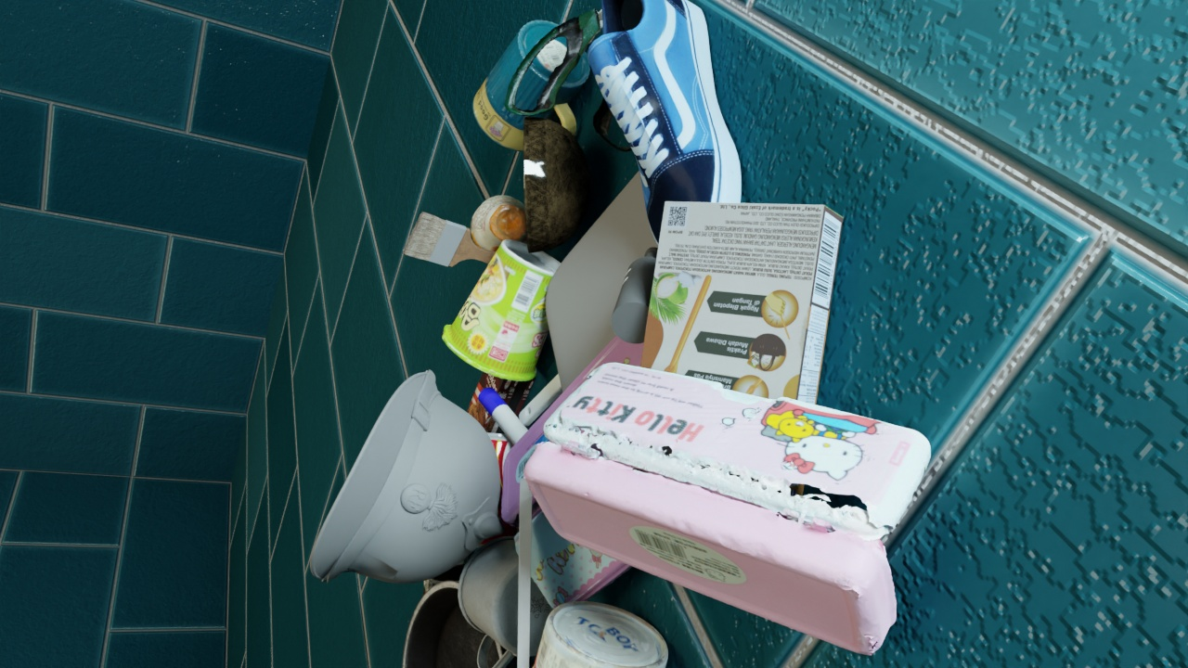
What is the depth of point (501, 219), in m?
0.83
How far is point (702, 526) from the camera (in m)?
0.41
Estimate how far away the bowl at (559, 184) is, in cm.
76.9
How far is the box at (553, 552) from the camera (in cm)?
61.5
